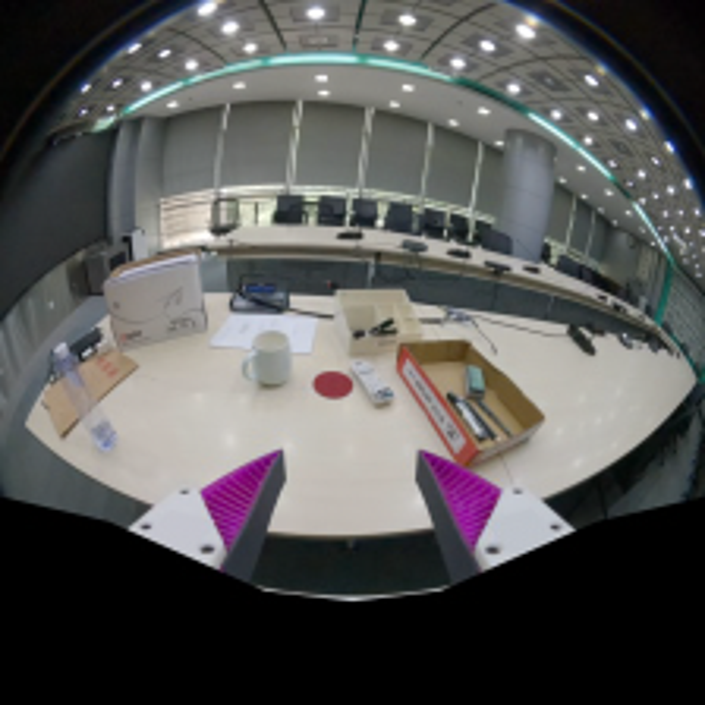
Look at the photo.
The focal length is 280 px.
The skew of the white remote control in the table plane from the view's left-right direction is 69 deg.
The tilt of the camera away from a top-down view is 56 deg.
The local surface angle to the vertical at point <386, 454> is 90 deg.
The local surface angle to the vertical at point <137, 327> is 1 deg.
